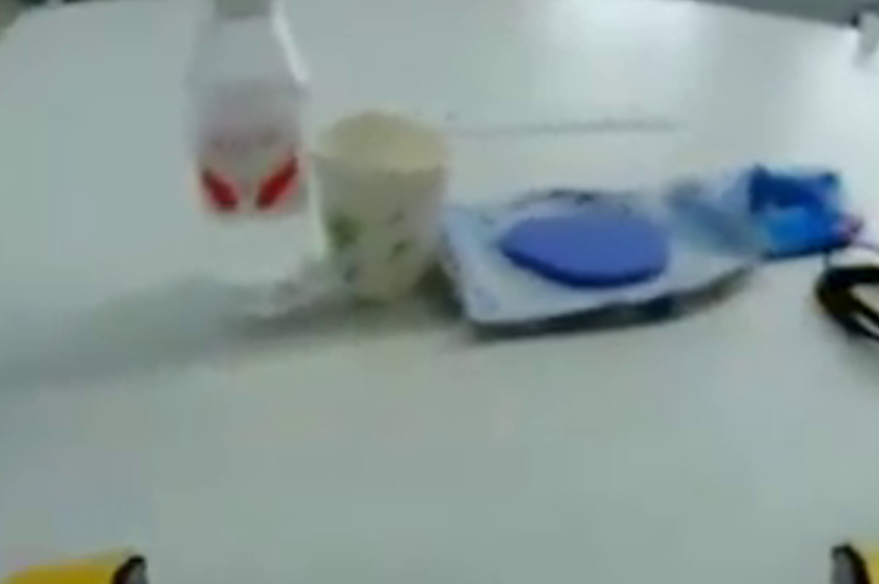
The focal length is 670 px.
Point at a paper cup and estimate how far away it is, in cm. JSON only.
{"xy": [400, 186], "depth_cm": 30.5}
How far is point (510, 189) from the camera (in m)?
0.47
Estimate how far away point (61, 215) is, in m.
0.38
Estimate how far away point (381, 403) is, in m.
0.29
